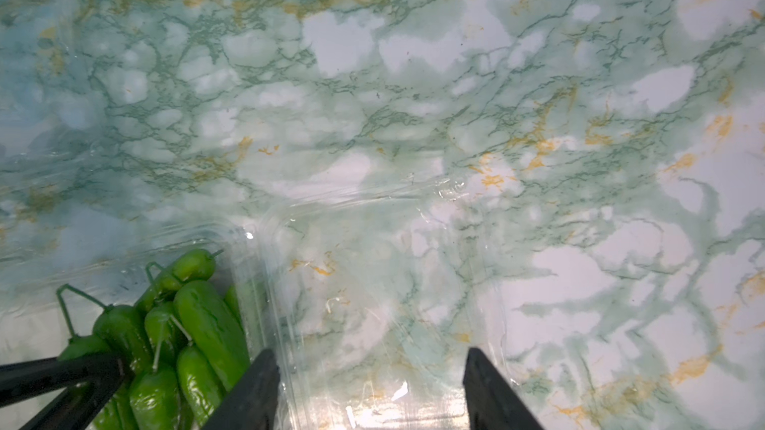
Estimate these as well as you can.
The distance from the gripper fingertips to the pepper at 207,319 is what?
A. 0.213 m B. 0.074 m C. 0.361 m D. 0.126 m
D. 0.126 m
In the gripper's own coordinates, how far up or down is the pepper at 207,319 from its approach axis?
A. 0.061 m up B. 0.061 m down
B. 0.061 m down
